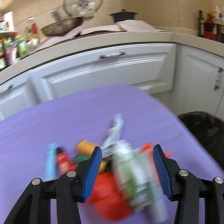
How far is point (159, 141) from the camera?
8.03 inches

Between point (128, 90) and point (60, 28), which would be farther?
point (60, 28)

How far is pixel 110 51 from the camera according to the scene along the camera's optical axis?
0.52 m

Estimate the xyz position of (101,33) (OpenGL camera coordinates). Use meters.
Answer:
(-0.064, 0.396, -0.541)

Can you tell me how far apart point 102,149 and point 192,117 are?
1.090 ft

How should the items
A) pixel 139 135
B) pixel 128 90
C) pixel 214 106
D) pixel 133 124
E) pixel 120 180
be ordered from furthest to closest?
pixel 214 106
pixel 128 90
pixel 133 124
pixel 139 135
pixel 120 180

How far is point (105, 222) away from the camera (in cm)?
11.3

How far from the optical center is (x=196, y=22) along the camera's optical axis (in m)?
0.59

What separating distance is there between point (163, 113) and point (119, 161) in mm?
173

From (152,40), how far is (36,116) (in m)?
0.63

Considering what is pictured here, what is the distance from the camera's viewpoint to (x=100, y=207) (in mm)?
103

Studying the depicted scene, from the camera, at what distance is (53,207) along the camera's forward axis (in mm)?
131

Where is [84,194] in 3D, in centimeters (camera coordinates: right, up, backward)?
(-1.8, -5.0, -6.4)

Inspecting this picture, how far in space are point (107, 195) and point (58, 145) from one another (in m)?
0.16

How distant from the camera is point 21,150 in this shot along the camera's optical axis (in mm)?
228

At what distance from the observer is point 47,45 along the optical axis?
52.5 cm

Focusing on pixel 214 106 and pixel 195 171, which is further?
pixel 214 106

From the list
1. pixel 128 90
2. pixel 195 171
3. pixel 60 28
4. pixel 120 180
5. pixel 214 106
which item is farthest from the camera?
pixel 60 28

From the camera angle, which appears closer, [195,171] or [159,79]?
[195,171]

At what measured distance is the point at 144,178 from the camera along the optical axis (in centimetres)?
12.3

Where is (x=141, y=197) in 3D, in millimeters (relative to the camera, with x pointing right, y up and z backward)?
(29, -91, -108)

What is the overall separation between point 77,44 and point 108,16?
0.68 metres

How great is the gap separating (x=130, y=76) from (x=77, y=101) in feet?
1.20
